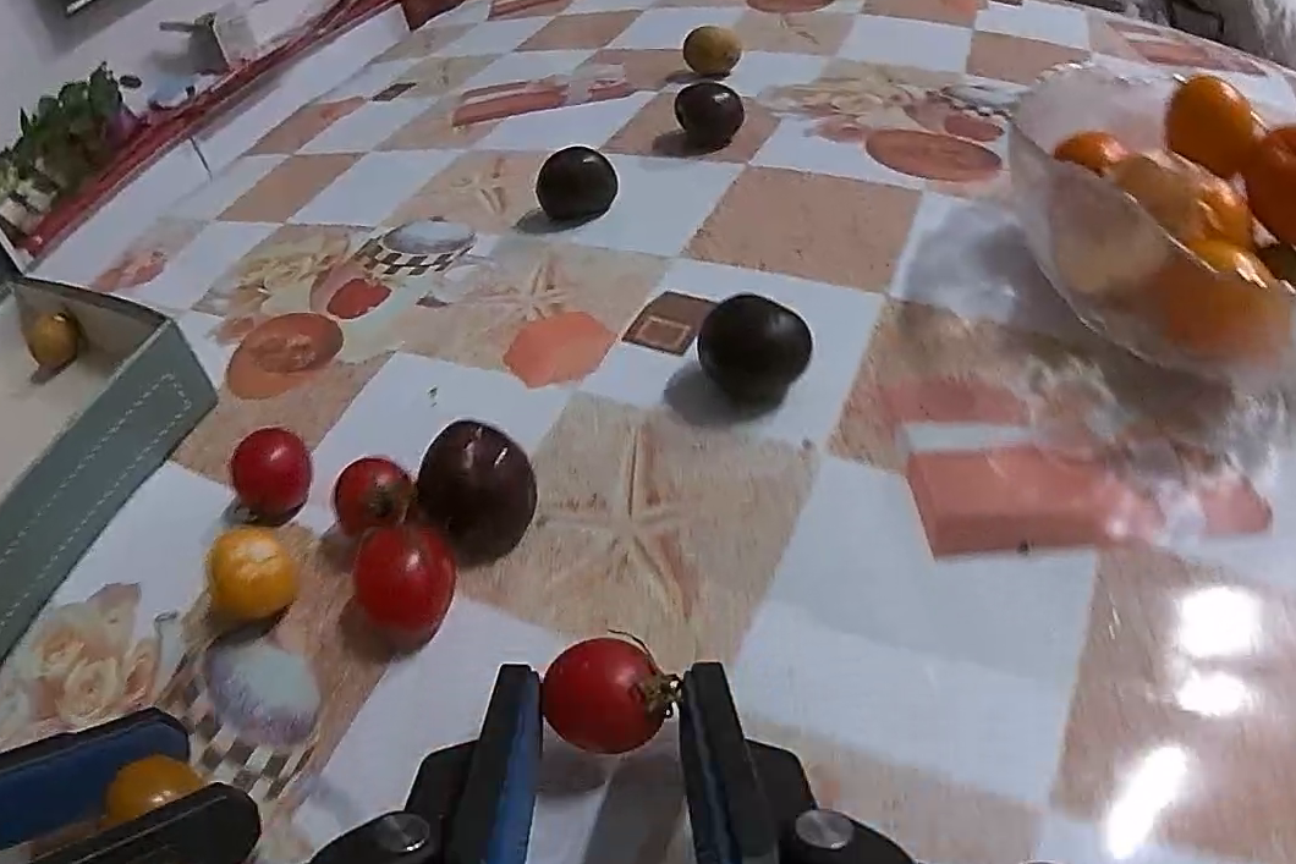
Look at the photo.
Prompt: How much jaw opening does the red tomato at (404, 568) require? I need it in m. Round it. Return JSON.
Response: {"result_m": 0.02}

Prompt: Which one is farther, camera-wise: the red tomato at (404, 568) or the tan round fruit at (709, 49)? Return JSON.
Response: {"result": "tan round fruit"}

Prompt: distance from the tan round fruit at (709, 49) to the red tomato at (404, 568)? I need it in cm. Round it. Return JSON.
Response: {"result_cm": 28}

